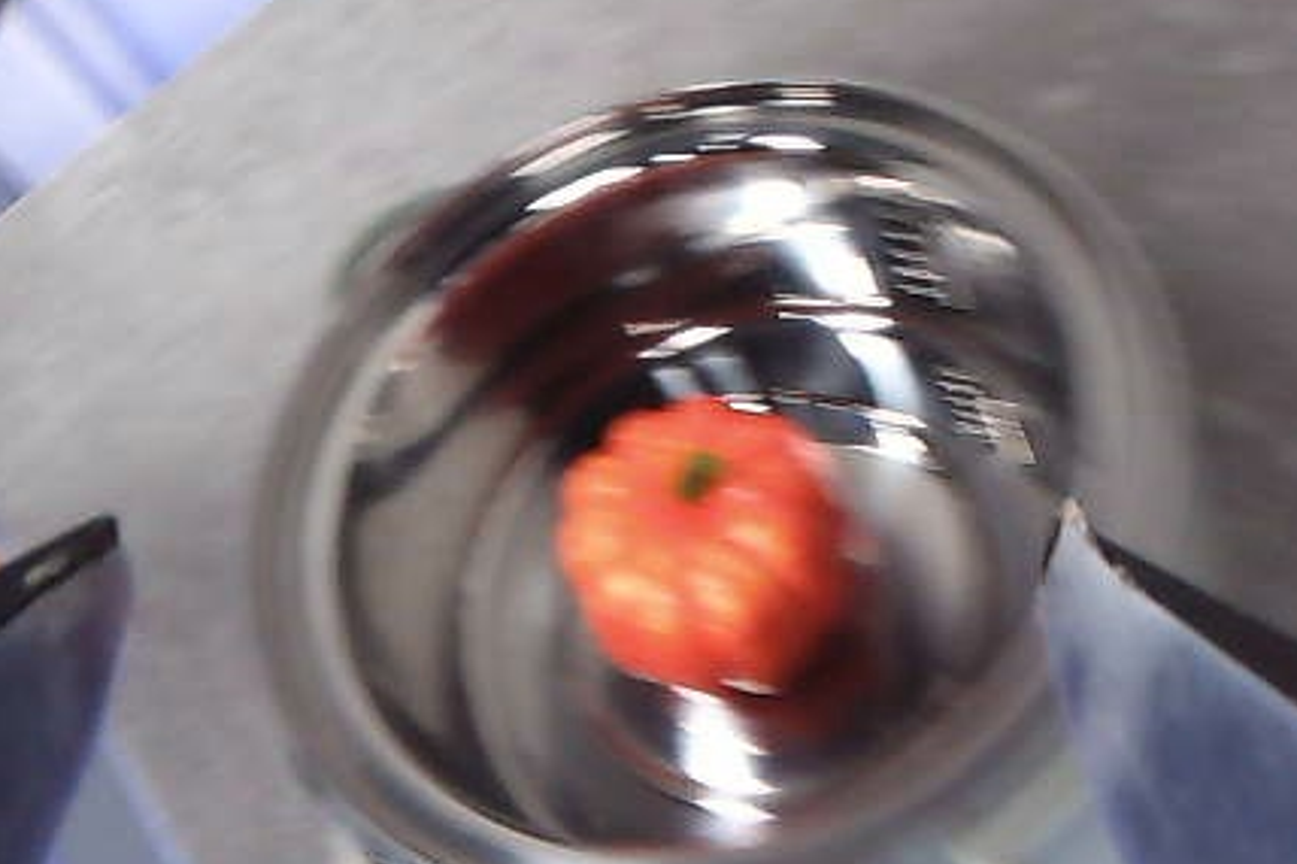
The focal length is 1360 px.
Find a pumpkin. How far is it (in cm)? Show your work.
Position in the image: (701, 544)
Endpoints: (644, 409), (770, 695)
Apparent span = sqrt((770 - 644)^2 + (695 - 409)^2) = 313 px
Real span: about 8.2 cm
Distance = focal length * real span / apparent span = 1360 * 8.2 / 313 = 35.6 cm
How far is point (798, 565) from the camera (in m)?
0.349
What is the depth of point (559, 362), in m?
0.437
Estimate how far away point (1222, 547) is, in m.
0.402
